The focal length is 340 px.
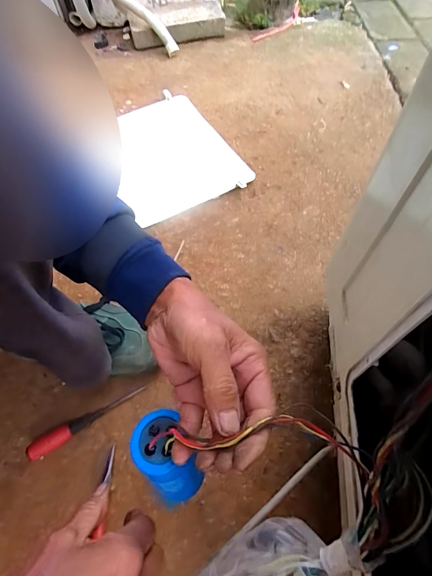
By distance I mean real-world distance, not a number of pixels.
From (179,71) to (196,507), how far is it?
42.82 inches

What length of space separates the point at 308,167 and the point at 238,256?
298 mm

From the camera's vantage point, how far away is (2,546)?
0.438 m

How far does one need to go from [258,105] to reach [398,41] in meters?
0.516

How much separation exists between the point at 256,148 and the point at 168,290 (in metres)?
0.621

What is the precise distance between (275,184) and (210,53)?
619 millimetres

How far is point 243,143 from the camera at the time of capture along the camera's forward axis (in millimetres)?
812

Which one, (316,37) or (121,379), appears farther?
(316,37)

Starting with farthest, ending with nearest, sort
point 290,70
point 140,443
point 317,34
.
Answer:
point 317,34, point 290,70, point 140,443

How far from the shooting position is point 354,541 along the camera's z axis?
262mm

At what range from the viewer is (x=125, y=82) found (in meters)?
0.963

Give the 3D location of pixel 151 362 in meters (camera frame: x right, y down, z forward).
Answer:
(-0.093, 0.106, 0.501)

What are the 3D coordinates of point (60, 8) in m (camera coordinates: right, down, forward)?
(-0.539, -0.970, 1.066)

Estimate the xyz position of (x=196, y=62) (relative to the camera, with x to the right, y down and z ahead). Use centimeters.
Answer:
(-6.2, -71.8, 100.4)

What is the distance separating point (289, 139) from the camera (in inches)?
31.33

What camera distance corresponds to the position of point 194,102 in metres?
0.904

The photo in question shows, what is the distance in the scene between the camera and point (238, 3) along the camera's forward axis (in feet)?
3.741

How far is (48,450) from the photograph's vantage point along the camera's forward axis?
470 millimetres

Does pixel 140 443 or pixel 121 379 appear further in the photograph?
pixel 121 379

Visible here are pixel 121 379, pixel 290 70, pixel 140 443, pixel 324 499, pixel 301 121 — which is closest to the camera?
pixel 140 443

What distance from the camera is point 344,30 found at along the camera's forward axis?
1.047 meters

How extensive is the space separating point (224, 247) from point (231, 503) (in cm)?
39.7

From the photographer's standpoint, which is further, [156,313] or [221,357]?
[156,313]
